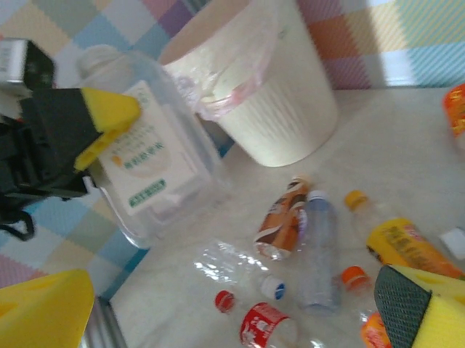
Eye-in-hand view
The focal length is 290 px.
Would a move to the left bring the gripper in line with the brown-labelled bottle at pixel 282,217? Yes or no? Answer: no
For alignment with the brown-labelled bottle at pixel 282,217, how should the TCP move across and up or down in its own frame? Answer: right 8.0 centimeters, then down 18.6 centimeters
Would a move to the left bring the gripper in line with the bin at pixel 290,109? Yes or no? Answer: no
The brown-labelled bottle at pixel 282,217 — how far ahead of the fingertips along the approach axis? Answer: 30.5 centimeters
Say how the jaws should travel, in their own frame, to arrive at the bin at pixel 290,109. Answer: right 10.5 centimeters, then down 4.5 centimeters, then forward 43.3 centimeters
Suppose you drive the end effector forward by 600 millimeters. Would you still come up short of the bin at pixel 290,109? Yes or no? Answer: no
